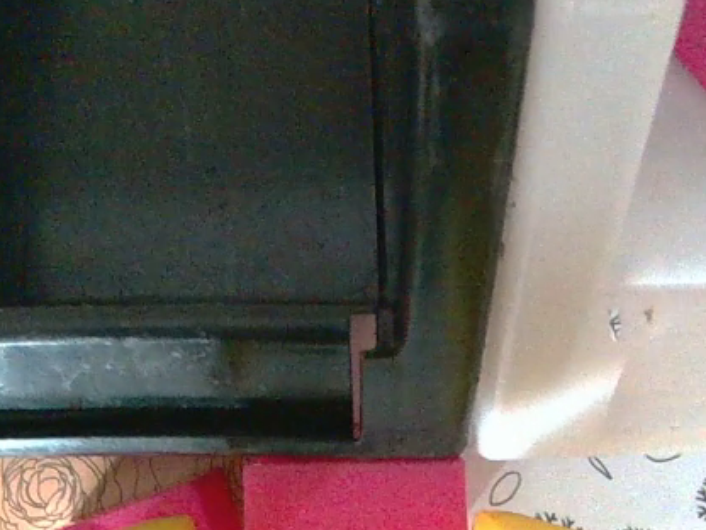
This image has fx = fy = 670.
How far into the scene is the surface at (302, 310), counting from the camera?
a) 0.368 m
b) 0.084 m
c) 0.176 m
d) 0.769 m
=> b
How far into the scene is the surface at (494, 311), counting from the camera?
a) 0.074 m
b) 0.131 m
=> a
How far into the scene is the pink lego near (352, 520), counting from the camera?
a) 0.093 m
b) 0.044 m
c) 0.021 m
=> a
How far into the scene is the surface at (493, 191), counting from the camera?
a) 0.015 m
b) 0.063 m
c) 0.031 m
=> b
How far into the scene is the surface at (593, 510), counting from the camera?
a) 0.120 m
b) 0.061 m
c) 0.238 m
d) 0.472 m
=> a
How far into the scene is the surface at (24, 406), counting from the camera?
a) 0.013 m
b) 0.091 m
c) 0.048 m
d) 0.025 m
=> b
